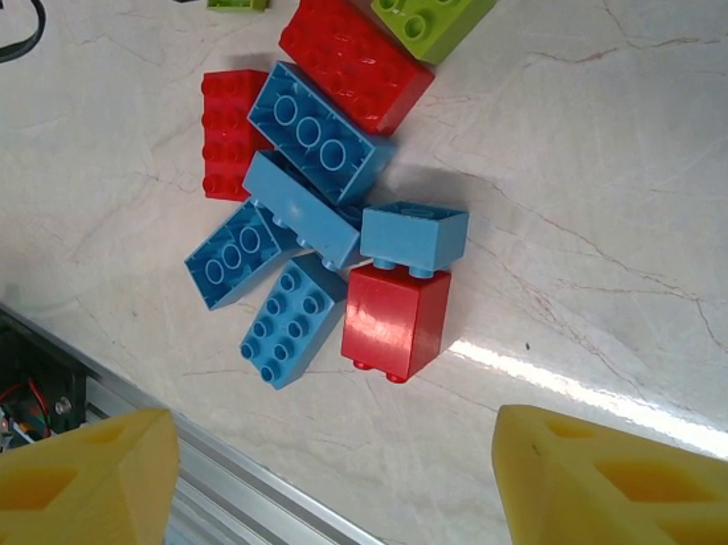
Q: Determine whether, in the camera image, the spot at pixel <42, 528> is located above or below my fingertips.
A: below
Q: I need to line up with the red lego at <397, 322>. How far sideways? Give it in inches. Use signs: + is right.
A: 1.0
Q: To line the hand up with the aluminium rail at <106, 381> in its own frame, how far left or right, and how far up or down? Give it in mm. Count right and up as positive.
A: (-166, -196)
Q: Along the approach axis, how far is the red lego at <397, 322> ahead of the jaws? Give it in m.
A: 0.099
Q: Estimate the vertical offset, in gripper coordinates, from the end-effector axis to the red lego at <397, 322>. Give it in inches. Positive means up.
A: -1.8
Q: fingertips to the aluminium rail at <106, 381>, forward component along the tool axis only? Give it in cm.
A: 23.1
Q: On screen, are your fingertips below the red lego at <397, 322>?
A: yes
